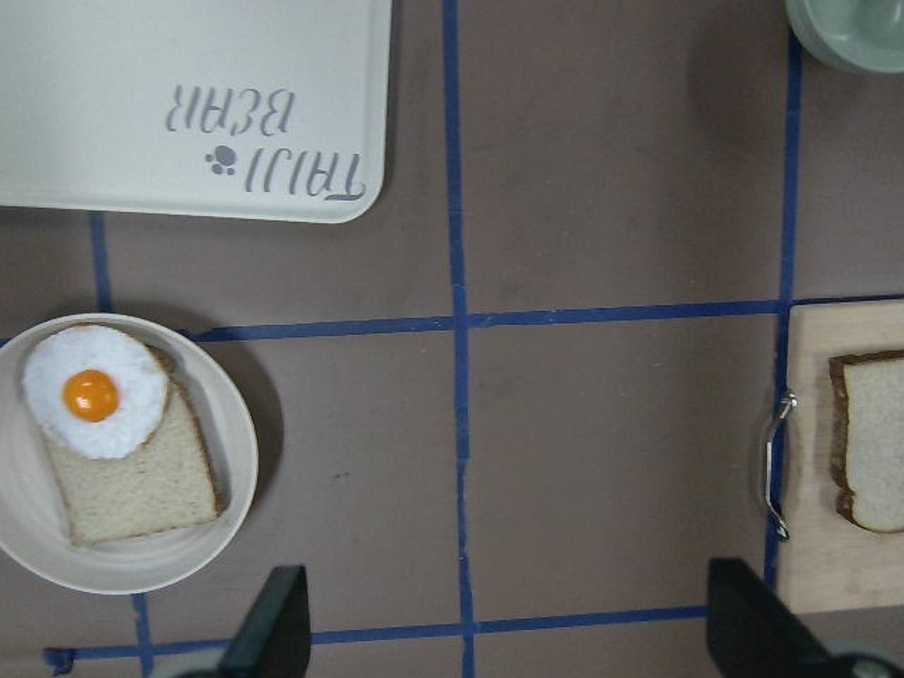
Lateral offset, tool tip to the wooden cutting board at (836,565)? [centimeters]
27.5 cm to the right.

What's the left-right separation from the fingertips to the bread at (867,382)? [centimeters]
27.5 cm to the right.

Question for the scene: gripper goes 20 cm ahead in its facing direction — is the bread at (867,382) still beyond it? Reply YES or NO.
YES.

The wooden cutting board at (836,565) — how far ahead of the fingertips along the approach axis? [centimeters]
31.9 cm.

